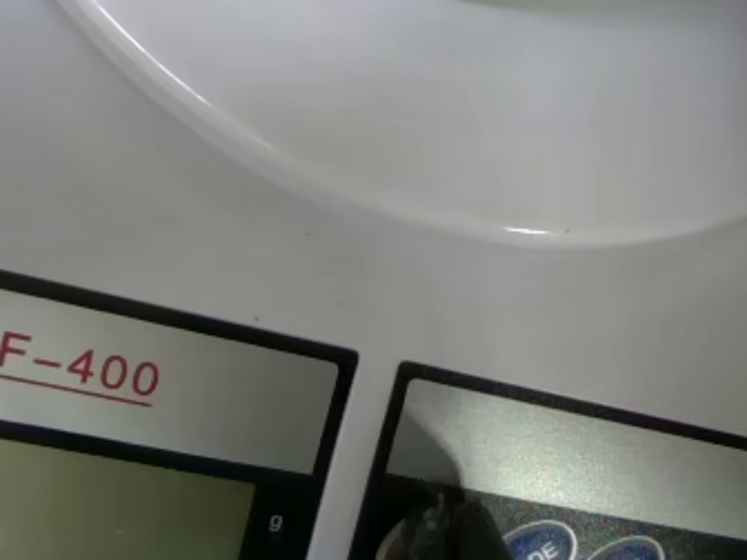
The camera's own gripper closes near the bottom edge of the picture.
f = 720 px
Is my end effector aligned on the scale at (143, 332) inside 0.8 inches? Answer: No.
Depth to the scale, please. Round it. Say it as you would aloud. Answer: Three inches.
